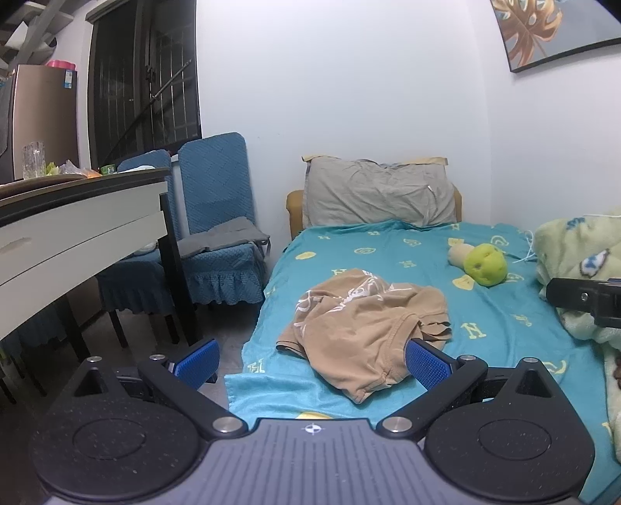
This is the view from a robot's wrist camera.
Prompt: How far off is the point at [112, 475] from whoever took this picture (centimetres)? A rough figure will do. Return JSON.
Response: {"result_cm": 3}

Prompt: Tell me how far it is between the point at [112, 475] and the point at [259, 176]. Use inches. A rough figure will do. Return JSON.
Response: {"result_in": 59}

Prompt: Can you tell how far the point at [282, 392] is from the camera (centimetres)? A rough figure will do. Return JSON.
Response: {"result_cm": 41}

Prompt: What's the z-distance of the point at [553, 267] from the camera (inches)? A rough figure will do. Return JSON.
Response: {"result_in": 18}

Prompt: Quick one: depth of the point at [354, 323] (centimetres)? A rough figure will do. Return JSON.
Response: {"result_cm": 44}

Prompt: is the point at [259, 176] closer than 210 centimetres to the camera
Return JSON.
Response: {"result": true}

